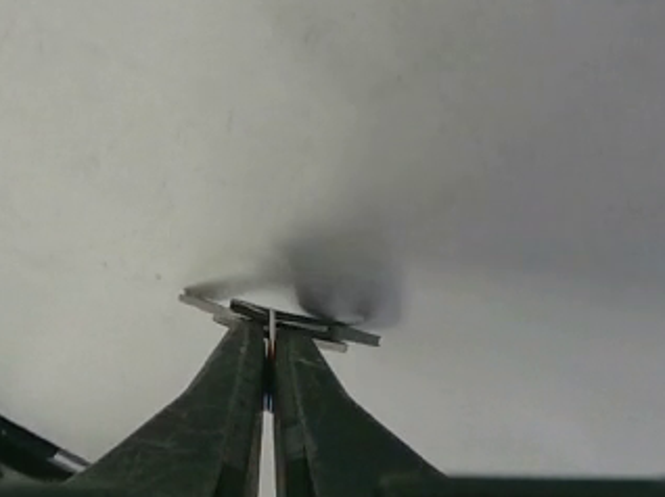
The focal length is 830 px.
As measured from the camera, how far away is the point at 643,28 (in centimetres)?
10.9

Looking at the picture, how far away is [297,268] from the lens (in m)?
0.177

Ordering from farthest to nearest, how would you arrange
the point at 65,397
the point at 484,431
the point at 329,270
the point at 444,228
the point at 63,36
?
the point at 65,397, the point at 484,431, the point at 329,270, the point at 444,228, the point at 63,36

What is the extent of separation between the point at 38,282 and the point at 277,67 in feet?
0.365

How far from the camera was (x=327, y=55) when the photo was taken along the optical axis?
124 millimetres

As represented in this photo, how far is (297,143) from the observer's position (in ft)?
0.467

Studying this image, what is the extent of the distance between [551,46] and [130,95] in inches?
2.74

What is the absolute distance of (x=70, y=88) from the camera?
0.465 ft

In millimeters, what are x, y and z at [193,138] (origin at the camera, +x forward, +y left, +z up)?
(147, 25, 20)

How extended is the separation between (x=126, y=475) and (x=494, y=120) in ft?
0.258

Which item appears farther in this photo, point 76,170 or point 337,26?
point 76,170

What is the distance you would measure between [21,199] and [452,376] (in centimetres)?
11.0

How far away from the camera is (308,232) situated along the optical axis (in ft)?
0.542

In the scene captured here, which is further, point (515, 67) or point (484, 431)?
point (484, 431)

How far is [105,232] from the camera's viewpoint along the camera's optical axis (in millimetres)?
181

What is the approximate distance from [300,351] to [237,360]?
0.011 m

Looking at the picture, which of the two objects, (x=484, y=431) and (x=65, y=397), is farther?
(x=65, y=397)

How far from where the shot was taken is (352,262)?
0.171 metres

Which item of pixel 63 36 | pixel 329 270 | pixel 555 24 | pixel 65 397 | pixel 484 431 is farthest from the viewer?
pixel 65 397

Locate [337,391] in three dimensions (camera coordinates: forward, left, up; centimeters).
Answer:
(10.7, -0.1, -1.8)

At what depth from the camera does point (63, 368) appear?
0.843 ft

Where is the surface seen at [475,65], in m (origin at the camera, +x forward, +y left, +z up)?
(0.120, -0.021, 0.026)

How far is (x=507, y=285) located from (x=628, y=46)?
6.4 centimetres
